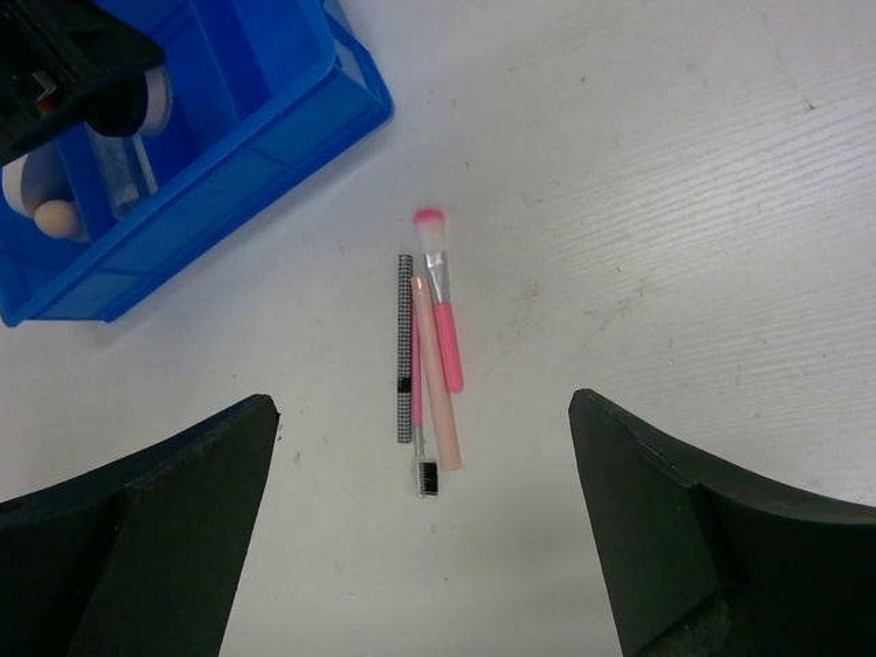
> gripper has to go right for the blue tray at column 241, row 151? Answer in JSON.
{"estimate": false}
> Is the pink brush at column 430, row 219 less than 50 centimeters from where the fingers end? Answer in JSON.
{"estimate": true}
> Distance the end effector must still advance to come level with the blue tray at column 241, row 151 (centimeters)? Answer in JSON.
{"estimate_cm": 22.5}
